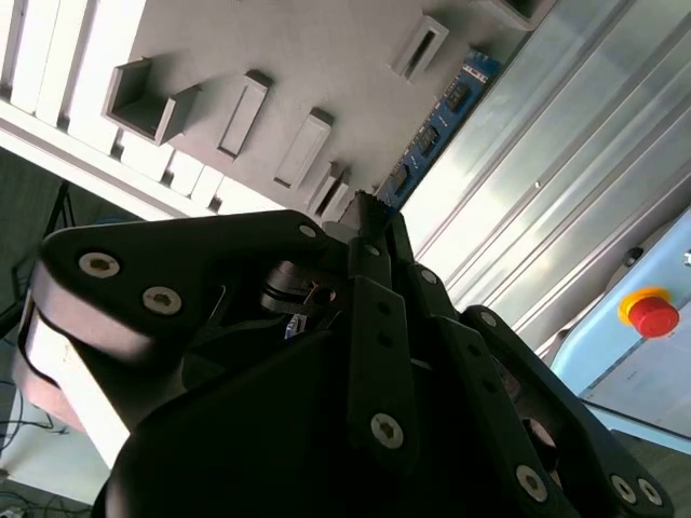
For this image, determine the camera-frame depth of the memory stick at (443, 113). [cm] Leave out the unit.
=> 15.0
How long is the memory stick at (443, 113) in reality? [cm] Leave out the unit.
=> 5.9
